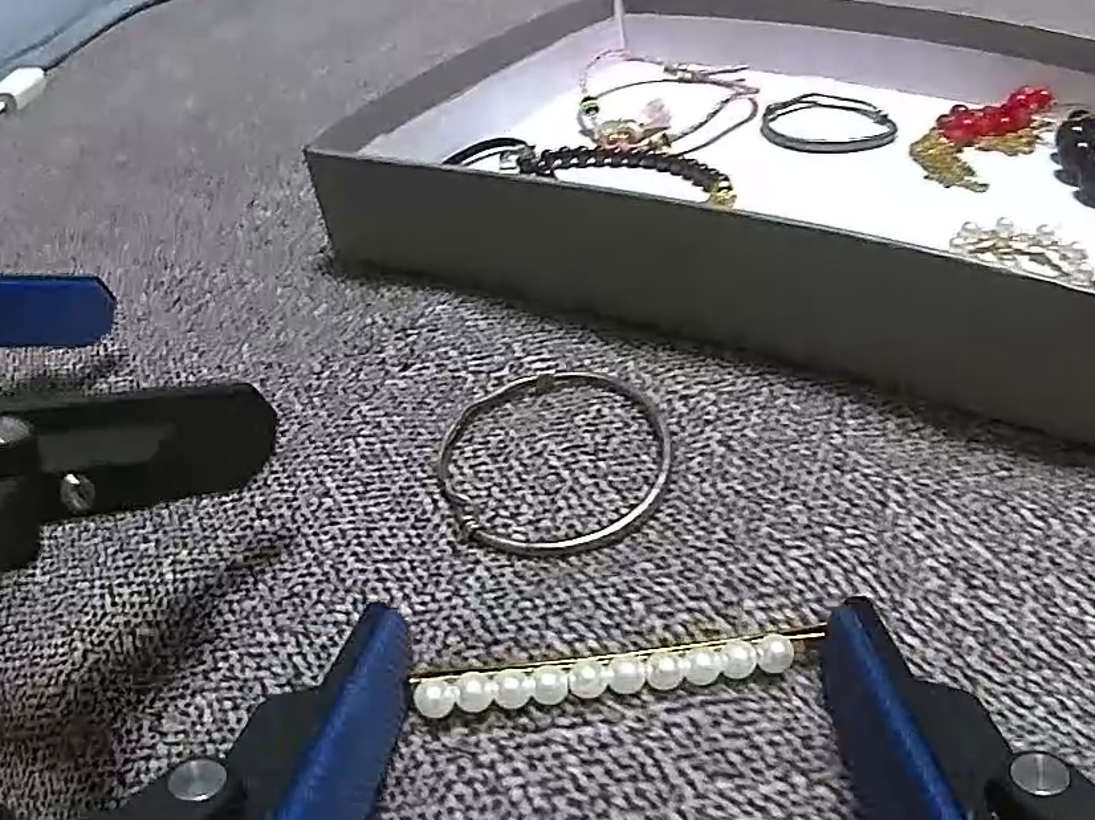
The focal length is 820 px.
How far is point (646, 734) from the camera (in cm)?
11.1
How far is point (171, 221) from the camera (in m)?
0.273
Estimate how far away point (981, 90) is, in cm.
27.6
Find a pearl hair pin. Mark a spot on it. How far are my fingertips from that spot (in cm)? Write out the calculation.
Where the fingertips would meet: at (617, 642), depth ≈ 12.9 cm
Pearl hair pin: at (720, 659), depth ≈ 11.6 cm
Forward = object depth − fingertip depth = 11.6 − 12.9 = -1.3 cm
Right of the fingertips ≈ 1.5 cm
Down from the fingertips ≈ -0.1 cm
Distance = √(forward² + right² + down²) = √((-1.3)² + 1.5² + (-0.1)²) = 2.0 cm
